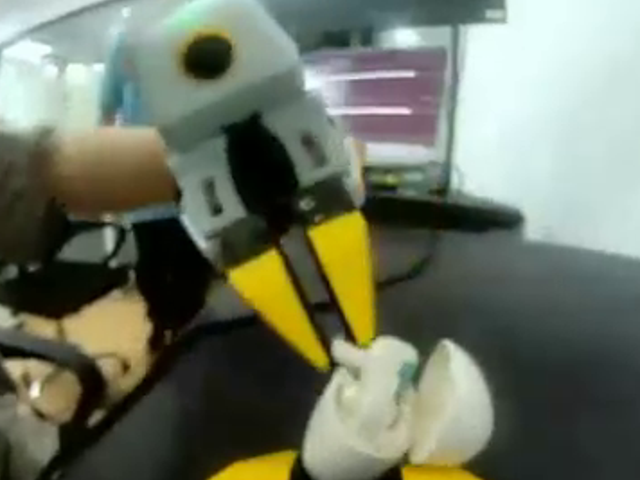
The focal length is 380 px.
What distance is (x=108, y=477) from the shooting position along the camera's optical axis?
0.316 feet

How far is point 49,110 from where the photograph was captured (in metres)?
2.656

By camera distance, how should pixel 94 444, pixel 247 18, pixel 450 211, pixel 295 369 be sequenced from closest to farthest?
pixel 94 444
pixel 247 18
pixel 295 369
pixel 450 211

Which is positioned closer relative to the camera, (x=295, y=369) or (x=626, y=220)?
(x=295, y=369)

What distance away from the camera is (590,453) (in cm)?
10.5

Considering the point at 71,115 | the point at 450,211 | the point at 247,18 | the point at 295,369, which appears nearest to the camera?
the point at 247,18

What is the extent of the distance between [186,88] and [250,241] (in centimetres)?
7.9

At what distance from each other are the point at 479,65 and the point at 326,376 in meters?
2.038

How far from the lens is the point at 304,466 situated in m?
0.094

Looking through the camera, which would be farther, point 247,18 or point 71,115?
point 71,115

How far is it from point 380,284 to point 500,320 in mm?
106

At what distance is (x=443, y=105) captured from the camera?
25.14 inches

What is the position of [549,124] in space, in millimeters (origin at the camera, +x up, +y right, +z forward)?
(396, 730, 1035)

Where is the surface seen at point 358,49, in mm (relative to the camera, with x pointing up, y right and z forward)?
(416, 76, 748)

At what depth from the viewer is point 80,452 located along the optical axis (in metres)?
0.105

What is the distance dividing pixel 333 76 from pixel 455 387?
0.800 meters

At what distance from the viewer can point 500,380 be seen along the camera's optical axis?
0.169 m

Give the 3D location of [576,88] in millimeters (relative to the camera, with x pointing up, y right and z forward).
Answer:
(459, 715, 848)

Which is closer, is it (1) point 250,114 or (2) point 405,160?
(1) point 250,114

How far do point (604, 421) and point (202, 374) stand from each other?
195 mm

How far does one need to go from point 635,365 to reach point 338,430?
0.216m

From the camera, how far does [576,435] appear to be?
4.66 inches

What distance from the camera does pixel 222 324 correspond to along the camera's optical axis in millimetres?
224
